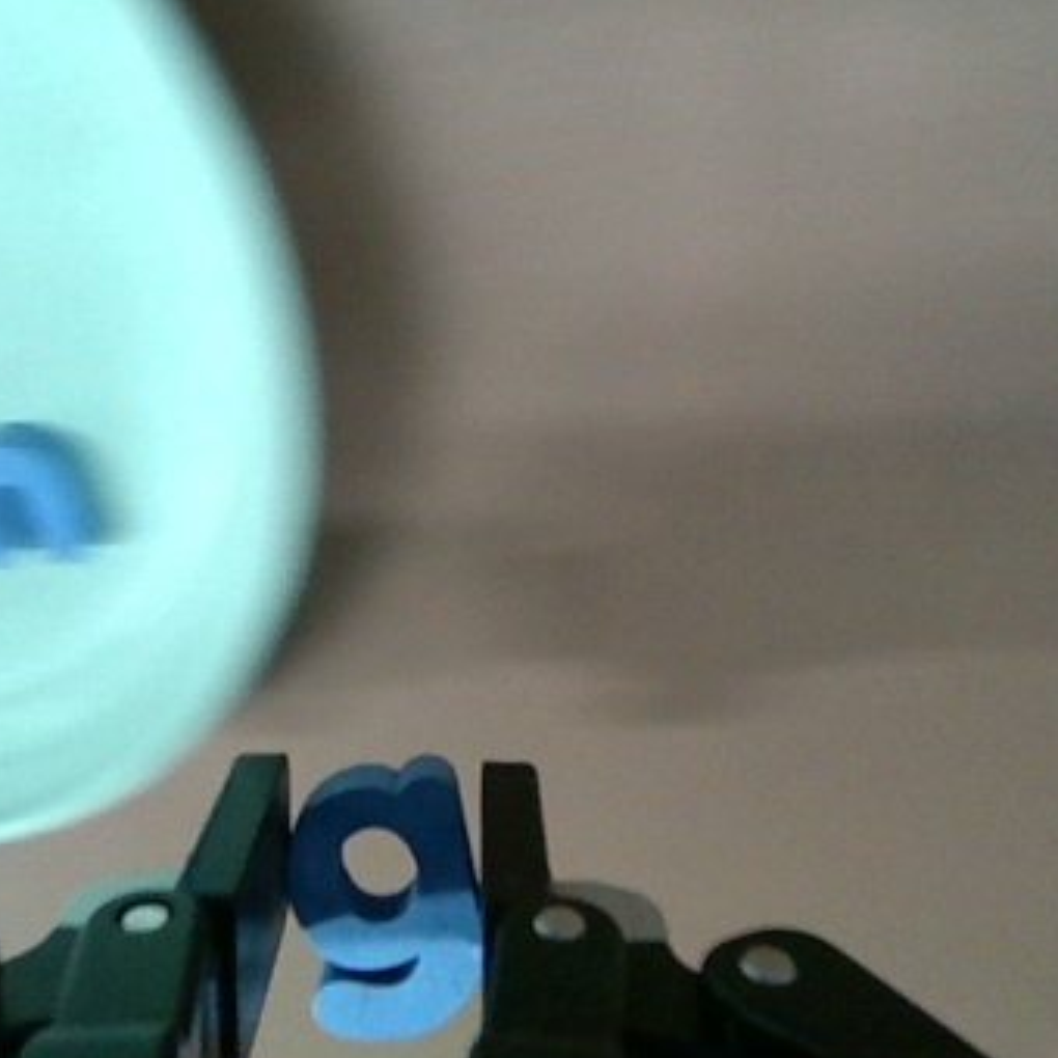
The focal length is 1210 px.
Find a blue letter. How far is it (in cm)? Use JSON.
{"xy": [402, 953], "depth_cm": 14.4}
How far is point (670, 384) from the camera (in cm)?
18.4
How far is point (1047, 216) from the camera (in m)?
0.164
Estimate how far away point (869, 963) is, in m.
0.236
